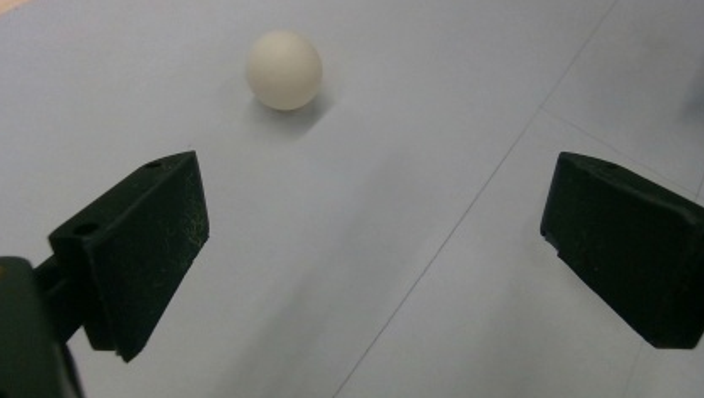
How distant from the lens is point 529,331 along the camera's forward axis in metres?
0.157

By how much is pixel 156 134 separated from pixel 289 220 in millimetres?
88

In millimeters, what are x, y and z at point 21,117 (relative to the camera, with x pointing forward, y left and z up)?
(194, 177, 44)

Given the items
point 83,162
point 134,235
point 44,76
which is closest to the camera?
point 134,235

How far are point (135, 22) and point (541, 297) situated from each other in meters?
0.282

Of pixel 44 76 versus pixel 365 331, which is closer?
pixel 365 331

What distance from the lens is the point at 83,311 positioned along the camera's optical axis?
62 mm

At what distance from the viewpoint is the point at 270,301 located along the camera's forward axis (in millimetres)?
156

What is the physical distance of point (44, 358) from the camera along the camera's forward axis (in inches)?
1.73

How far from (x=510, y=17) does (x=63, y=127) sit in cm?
28.7

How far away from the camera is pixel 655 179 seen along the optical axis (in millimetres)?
198

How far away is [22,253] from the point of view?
15.9 cm

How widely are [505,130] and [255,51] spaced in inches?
5.58

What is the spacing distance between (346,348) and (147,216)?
104mm

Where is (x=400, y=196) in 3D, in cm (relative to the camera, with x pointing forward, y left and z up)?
(18.4, -2.5, 0.1)

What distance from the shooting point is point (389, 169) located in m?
0.191

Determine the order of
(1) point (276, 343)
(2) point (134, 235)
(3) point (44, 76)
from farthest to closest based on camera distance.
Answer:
(3) point (44, 76), (1) point (276, 343), (2) point (134, 235)

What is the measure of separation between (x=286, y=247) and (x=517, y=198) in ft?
0.390

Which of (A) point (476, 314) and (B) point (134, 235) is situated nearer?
(B) point (134, 235)

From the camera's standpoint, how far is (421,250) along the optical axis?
17.1cm

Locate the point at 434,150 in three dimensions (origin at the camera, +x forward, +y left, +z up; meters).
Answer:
(0.198, -0.045, 0.026)

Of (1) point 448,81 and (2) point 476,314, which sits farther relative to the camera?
(1) point 448,81

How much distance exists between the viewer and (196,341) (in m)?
0.147
